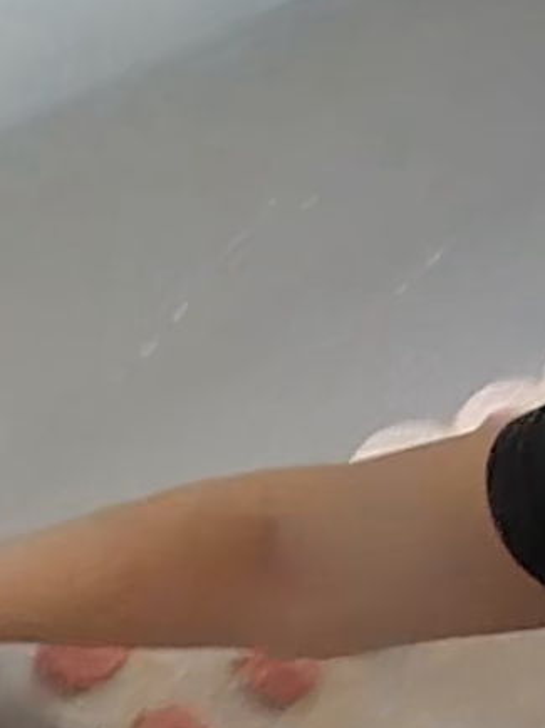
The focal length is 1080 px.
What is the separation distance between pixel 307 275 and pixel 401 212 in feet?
0.261

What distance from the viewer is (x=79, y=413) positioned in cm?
76.1

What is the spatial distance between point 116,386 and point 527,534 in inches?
18.03

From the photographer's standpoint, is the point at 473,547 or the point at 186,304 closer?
the point at 473,547

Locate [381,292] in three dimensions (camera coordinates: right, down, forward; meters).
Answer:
(0.076, -0.048, 0.764)

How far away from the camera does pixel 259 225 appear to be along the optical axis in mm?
774

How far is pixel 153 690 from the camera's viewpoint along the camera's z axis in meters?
0.591

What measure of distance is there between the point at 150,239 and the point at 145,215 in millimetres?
17

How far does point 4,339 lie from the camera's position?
2.524ft

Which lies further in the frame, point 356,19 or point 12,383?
point 356,19

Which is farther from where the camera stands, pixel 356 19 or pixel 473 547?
pixel 356 19

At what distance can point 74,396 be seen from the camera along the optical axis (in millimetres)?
759

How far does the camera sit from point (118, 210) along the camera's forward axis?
2.567 ft

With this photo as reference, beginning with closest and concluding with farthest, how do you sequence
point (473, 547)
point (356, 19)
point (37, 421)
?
1. point (473, 547)
2. point (37, 421)
3. point (356, 19)

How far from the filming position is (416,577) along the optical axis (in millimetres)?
373

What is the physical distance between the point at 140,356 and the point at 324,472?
1.248 feet

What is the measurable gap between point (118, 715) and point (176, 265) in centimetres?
31.5

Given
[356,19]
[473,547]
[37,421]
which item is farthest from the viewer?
[356,19]

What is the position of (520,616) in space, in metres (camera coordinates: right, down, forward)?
(0.085, 0.086, 0.358)

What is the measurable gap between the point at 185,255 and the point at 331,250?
0.328 ft

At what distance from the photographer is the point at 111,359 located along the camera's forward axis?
0.762 meters

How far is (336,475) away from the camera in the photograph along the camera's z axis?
1.300 feet

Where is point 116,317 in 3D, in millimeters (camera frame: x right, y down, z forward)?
(-105, -29, 766)
